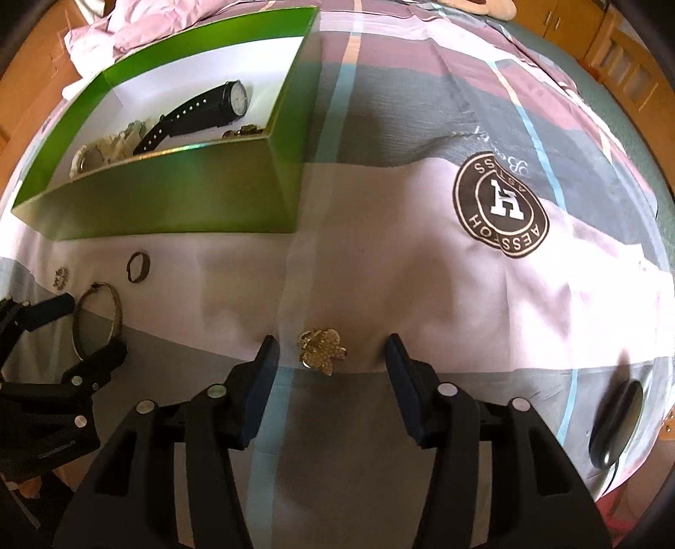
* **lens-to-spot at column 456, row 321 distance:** 12.7 cm
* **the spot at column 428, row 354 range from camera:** 12.2 cm
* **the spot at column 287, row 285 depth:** 13.3 cm
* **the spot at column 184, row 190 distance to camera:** 10.0 cm
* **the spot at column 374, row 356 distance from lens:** 12.2 cm
